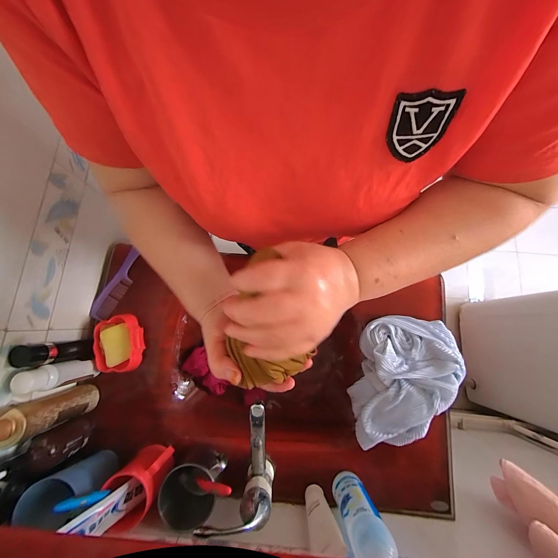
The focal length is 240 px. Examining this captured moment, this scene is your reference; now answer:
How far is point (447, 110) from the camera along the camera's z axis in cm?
17.5

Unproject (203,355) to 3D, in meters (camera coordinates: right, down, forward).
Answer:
(-0.177, 0.179, 0.562)

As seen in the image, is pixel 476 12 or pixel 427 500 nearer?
pixel 476 12

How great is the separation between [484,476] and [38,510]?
123.2 cm

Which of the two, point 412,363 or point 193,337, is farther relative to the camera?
point 193,337

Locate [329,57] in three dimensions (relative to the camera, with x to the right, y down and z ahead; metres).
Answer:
(0.034, -0.149, 0.161)

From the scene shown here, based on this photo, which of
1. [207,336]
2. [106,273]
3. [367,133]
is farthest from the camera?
[106,273]

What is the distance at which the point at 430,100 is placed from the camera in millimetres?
171

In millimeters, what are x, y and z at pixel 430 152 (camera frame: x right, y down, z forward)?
(127, -107, 202)

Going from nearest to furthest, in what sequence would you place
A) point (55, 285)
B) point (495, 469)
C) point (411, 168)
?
point (411, 168)
point (55, 285)
point (495, 469)

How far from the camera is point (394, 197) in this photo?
0.236m

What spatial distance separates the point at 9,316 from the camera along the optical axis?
1.245ft

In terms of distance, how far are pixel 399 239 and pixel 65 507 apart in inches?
22.11

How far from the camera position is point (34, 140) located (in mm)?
393

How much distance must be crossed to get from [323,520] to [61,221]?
70.2cm

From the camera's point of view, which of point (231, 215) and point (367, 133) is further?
point (231, 215)

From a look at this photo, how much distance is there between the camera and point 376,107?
0.180 m

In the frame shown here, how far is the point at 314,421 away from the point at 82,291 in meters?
0.592

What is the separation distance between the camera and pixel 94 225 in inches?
20.83

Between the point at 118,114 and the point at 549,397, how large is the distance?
143.6 cm

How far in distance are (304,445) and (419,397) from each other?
262 mm

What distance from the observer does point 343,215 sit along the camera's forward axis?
252mm

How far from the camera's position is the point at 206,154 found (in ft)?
0.687
